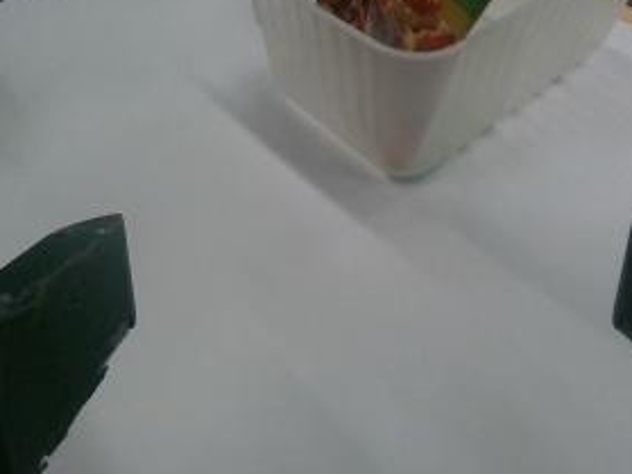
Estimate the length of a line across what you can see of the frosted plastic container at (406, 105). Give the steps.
Physical size ≈ 22.6 cm
Edge pixels: (276, 81), (606, 35)
Size in pixels = sqrt((606 - 276)^2 + (81 - 35)^2) = 333 px
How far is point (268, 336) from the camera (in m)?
0.225
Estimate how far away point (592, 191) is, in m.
0.272
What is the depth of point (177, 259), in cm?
25.4
